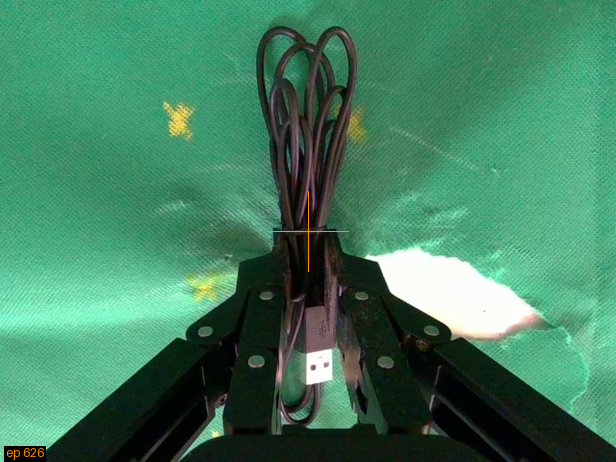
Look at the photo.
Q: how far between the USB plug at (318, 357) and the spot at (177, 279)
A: 6.8 cm
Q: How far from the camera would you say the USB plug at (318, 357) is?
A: 15.3 cm
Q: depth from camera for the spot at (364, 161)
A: 17.0 cm
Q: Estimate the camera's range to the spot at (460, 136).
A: 17.1 cm
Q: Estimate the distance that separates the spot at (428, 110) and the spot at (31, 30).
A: 16.2 cm
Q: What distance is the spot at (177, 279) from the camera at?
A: 17.4 cm
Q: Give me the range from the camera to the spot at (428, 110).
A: 16.9 cm
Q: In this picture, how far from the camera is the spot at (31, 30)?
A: 16.0 cm
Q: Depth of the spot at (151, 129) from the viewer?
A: 16.6 cm
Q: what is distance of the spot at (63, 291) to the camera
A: 17.3 cm
